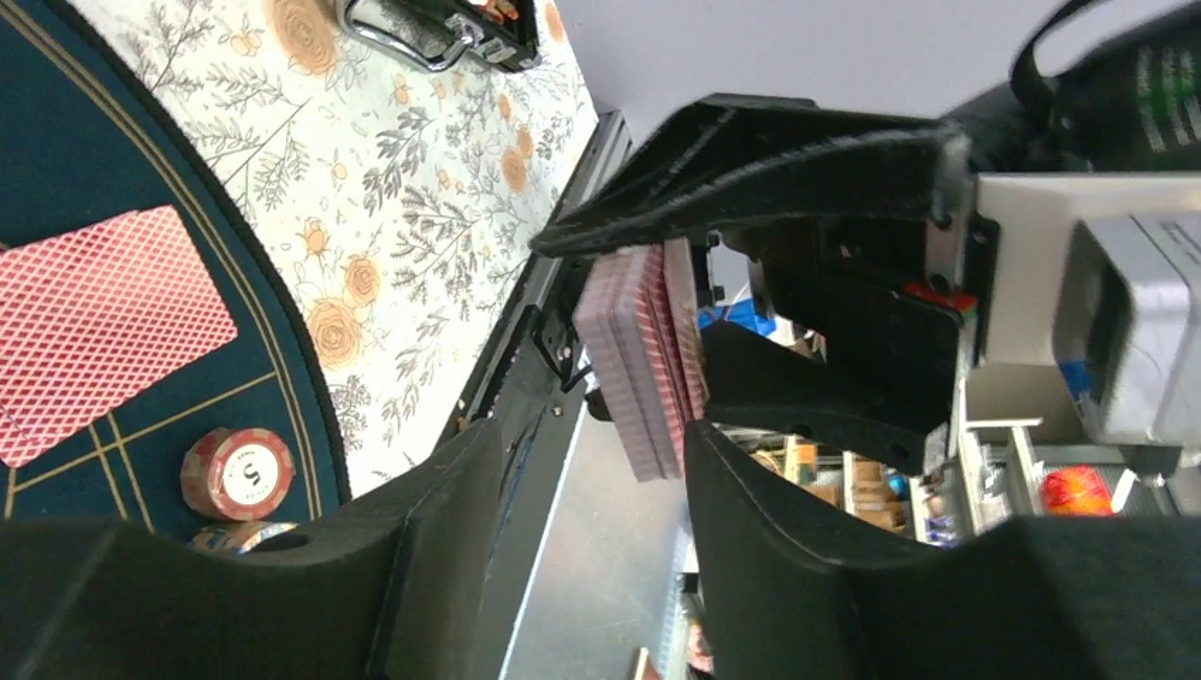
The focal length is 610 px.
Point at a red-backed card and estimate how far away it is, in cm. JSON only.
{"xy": [114, 315], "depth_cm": 23.7}
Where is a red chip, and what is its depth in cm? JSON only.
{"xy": [235, 475], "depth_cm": 25.9}
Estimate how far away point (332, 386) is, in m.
0.337
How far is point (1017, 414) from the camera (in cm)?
420.3
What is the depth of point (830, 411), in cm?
20.7
